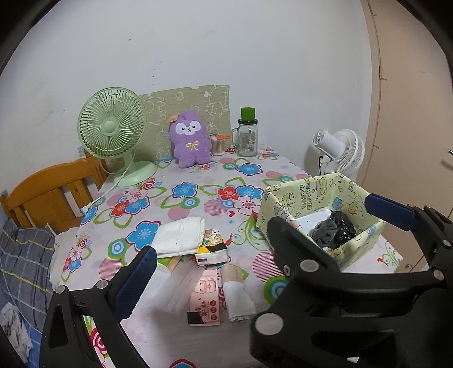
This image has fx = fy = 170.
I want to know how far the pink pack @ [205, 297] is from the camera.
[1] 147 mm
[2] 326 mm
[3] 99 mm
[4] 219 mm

4

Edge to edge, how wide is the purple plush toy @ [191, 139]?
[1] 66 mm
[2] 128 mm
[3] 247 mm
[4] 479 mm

2

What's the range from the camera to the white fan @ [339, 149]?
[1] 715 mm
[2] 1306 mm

1

